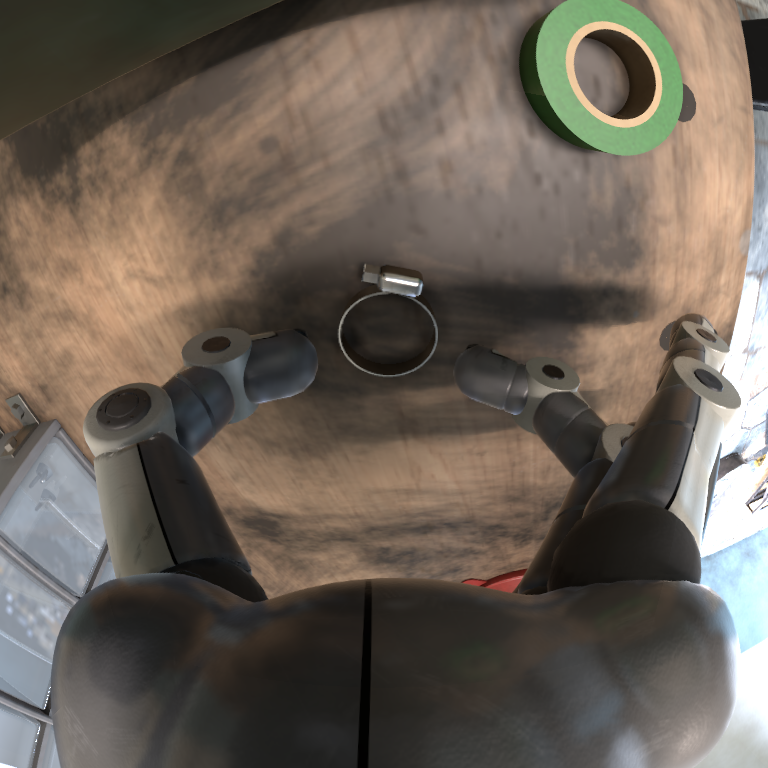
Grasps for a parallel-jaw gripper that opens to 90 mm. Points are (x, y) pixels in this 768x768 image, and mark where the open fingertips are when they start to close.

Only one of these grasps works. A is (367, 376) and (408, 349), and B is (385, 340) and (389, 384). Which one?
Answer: B

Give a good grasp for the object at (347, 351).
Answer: [[318, 380], [484, 327]]

